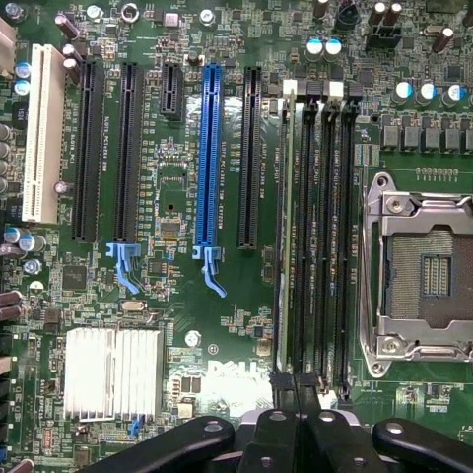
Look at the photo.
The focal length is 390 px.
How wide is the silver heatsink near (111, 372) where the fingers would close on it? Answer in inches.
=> roughly 2 in
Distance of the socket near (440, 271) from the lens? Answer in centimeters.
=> roughly 20 cm
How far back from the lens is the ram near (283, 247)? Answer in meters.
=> roughly 0.19 m
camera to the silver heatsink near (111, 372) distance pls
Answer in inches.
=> roughly 7 in
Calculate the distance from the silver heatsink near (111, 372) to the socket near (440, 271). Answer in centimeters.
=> roughly 17 cm
